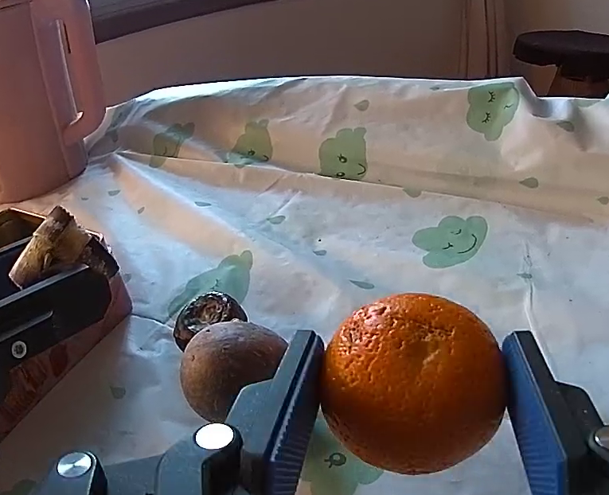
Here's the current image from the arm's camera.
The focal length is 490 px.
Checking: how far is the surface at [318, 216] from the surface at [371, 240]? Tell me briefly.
Around 2 inches.
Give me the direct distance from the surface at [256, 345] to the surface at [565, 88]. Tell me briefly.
Close to 80 inches.
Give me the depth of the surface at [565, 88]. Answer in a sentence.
I'd estimate 69 inches.
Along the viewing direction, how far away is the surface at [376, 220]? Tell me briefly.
Maybe 13 inches.
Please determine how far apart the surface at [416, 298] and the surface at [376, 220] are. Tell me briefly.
Estimated: 8 inches.
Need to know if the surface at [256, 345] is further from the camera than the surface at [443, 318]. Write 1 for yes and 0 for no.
1
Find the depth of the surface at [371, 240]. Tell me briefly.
12 inches or so.
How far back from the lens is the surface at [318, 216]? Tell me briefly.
14 inches from the camera.
